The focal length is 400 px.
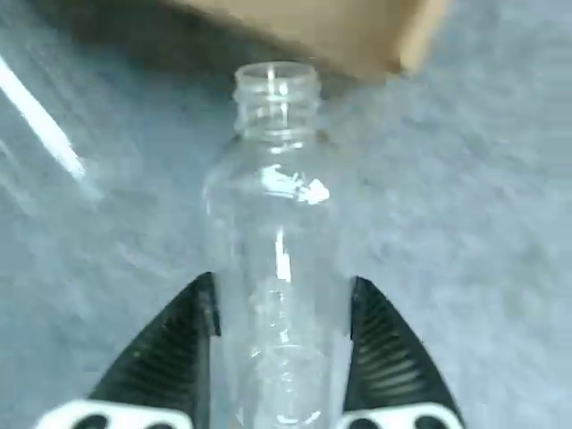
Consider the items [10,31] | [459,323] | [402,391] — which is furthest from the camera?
[459,323]

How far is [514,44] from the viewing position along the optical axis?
15.2 cm

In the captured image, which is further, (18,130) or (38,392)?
(38,392)

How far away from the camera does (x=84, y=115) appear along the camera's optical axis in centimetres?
15.9

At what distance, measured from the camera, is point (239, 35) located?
151 mm

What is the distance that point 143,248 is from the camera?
6.76 inches

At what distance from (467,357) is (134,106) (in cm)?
18.0

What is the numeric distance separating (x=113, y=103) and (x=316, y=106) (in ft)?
0.260

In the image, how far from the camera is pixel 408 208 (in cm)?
16.8

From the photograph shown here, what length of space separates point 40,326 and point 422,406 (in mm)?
171

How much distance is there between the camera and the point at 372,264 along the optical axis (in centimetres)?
17.4

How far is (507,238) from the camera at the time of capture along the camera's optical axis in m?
0.171

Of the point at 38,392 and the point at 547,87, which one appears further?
the point at 38,392

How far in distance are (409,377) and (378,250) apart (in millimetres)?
90

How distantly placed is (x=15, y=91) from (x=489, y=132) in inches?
7.32

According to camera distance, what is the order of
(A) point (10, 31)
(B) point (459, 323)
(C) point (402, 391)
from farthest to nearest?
1. (B) point (459, 323)
2. (A) point (10, 31)
3. (C) point (402, 391)

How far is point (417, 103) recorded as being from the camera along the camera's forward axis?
0.517 feet

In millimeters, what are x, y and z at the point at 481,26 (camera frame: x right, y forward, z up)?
(69, 151, 70)

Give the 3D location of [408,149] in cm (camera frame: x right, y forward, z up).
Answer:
(4.5, 16.2, 2.6)

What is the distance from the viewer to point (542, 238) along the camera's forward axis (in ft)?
0.562

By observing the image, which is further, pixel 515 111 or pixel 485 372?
pixel 485 372

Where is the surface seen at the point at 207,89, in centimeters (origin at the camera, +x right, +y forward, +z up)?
(-3.4, 15.6, 4.8)

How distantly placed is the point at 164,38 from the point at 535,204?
16.1 centimetres
